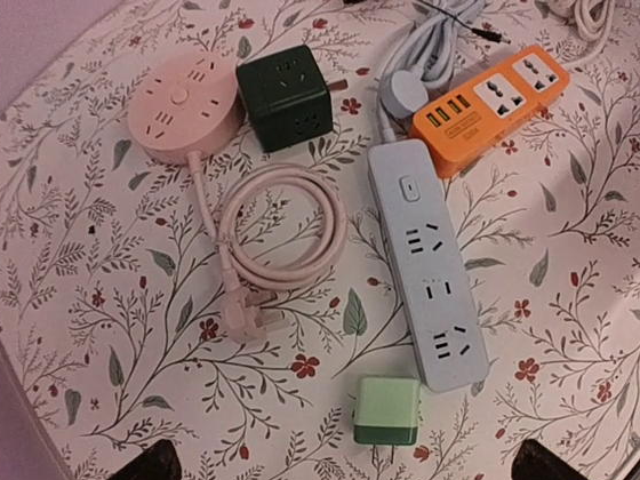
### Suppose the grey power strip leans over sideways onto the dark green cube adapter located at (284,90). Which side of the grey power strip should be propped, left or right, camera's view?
left

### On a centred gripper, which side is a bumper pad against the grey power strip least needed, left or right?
left

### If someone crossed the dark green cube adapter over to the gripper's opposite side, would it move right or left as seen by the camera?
right

